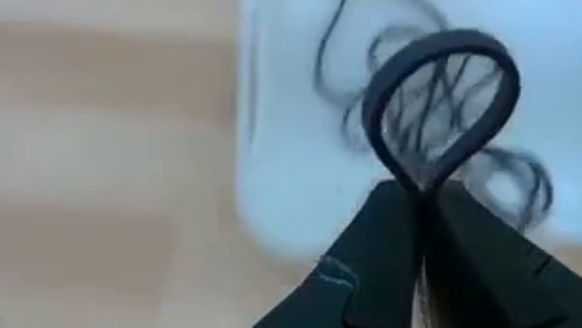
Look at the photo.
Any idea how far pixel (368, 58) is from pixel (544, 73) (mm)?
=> 91
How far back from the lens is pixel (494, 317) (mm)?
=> 67
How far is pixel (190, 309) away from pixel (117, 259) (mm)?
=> 41
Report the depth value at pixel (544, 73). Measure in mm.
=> 303
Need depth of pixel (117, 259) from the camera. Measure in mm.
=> 305
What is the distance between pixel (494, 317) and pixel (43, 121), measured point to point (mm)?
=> 285
